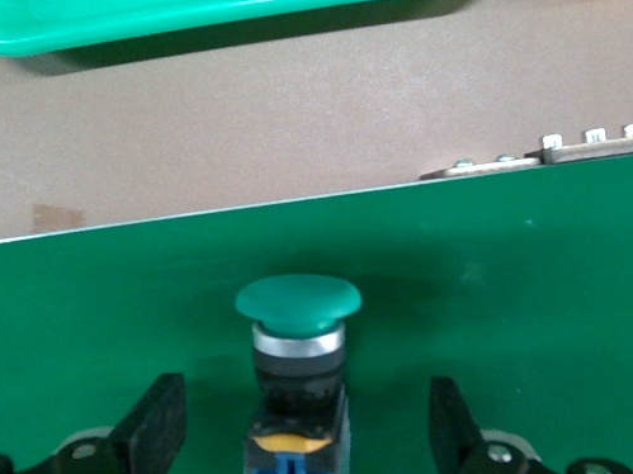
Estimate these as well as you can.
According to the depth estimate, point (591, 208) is 15.8 centimeters from the camera.
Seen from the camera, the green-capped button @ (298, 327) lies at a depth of 13.8 centimeters.
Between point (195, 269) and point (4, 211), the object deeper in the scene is point (4, 211).
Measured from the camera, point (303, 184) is 24.1 centimeters away.
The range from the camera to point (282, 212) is 17.2 centimeters.
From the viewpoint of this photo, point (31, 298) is 18.8 centimeters away.
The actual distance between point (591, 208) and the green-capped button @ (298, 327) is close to 10.5 centimeters.
